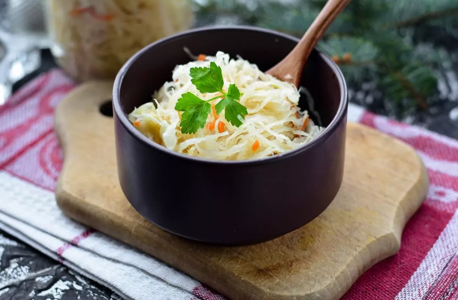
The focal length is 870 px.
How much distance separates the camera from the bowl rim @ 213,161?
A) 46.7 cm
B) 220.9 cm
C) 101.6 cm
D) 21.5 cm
A

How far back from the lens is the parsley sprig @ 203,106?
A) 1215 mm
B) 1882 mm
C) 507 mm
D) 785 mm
C

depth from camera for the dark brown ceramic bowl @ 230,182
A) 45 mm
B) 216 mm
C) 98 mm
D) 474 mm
D

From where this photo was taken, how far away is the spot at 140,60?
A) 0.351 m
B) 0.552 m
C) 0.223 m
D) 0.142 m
B

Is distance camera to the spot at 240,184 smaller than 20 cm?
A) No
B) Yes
A

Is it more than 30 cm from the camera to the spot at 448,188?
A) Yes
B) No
A

